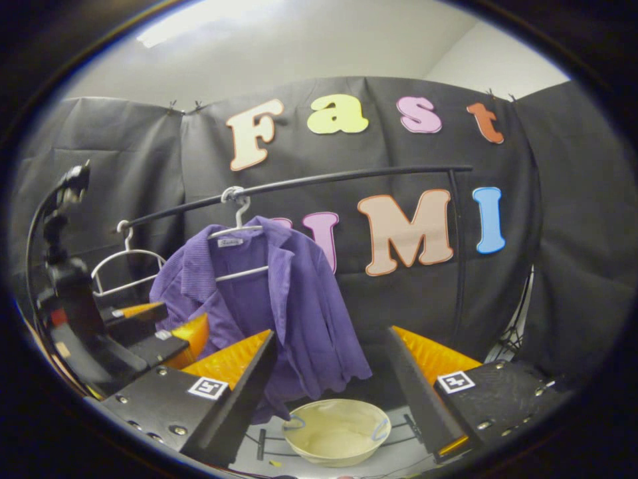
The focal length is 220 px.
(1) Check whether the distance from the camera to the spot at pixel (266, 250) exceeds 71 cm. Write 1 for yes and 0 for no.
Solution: 0
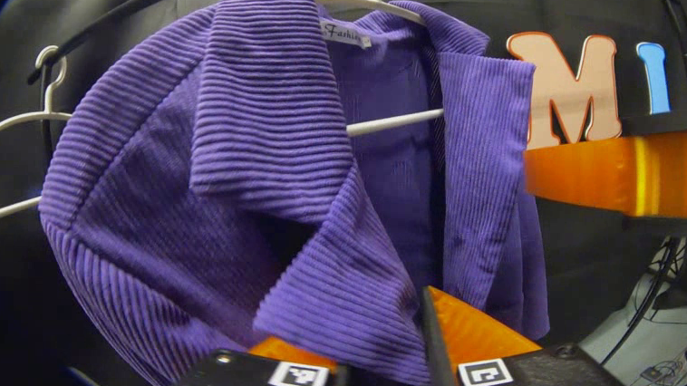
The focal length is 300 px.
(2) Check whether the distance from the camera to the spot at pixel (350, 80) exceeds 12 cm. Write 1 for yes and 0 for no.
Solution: 1
